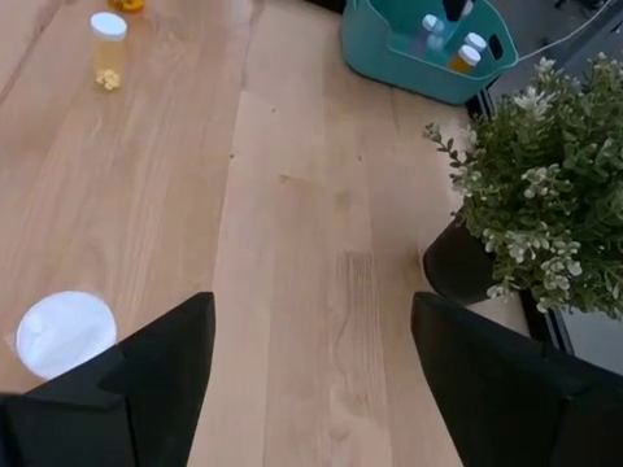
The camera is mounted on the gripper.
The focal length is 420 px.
Work out how far left or right the white cap located at (109,26) is from the claw. Answer in a sentence.

I'd say 13.8 cm to the left.

Along the gripper's forward direction, how far do the fingertips have left to the white cap located at (109,26)? Tell me briefly.

26.8 cm more.

